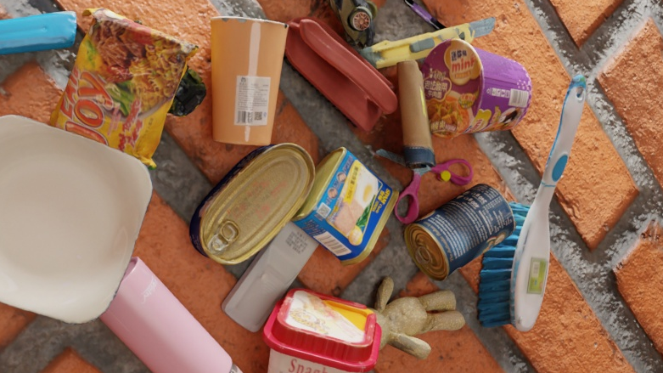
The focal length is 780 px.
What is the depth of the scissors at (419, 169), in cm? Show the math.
Edge pixels: (396, 203), (472, 178)
True span parallel to the image plane ≈ 9.5 cm
Span in pixels = sqrt((472 - 396)^2 + (203 - 178)^2) = 80 px
Distance = focal length * true span / span in pixels = 780 * 9.5 / 80 = 92.6 cm
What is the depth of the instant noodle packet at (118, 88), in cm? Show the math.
Edge pixels: (77, 50), (202, 101)
True span parallel to the image plane ≈ 12.5 cm
Span in pixels = sqrt((202 - 77)^2 + (101 - 50)^2) = 135 px
Distance = focal length * true span / span in pixels = 780 * 12.5 / 135 = 72.2 cm
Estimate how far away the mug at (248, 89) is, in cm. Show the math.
Edge pixels: (249, 18), (238, 145)
True span parallel to the image plane ≈ 12.8 cm
Span in pixels = sqrt((249 - 238)^2 + (145 - 18)^2) = 127 px
Distance = focal length * true span / span in pixels = 780 * 12.8 / 127 = 78.6 cm
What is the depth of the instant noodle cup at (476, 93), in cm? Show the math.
Edge pixels: (423, 87), (532, 87)
True span parallel to the image plane ≈ 12.6 cm
Span in pixels = 532 - 423 = 109 px
Distance = focal length * true span / span in pixels = 780 * 12.6 / 109 = 90.2 cm
